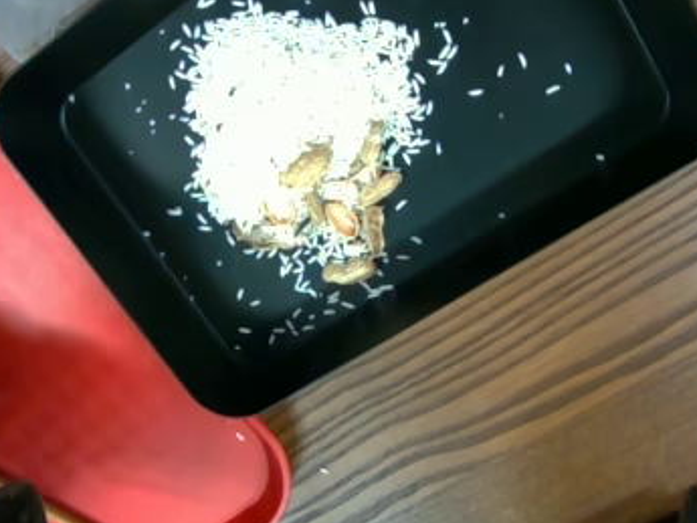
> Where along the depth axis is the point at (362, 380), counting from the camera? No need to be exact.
About 348 millimeters.
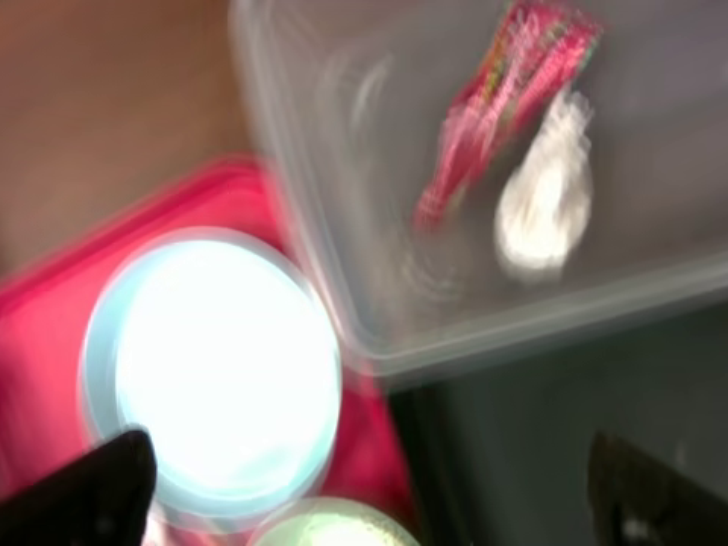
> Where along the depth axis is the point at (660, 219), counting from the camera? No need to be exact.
About 260 millimeters.
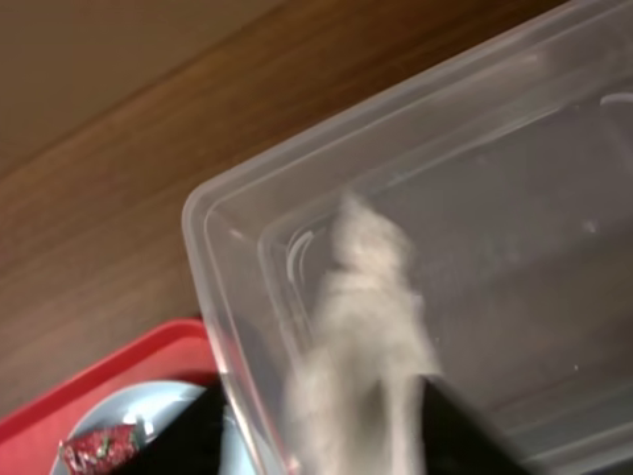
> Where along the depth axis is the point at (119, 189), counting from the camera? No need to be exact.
About 374 millimeters.
